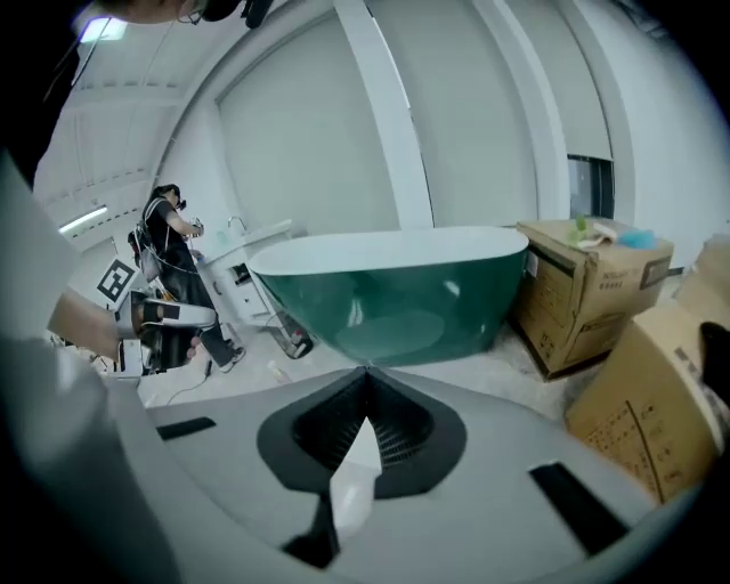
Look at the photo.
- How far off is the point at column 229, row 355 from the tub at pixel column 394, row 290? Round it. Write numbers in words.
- one hundred twenty-six centimetres
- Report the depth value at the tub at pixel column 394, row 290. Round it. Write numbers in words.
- forty-nine centimetres
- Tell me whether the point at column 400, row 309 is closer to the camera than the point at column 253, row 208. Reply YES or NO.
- YES
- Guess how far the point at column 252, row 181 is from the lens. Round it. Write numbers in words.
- one hundred twenty-five centimetres
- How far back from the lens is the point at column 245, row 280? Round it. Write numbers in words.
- one hundred two centimetres
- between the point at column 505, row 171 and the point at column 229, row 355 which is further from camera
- the point at column 229, row 355
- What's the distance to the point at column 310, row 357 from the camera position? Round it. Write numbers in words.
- ninety-seven centimetres
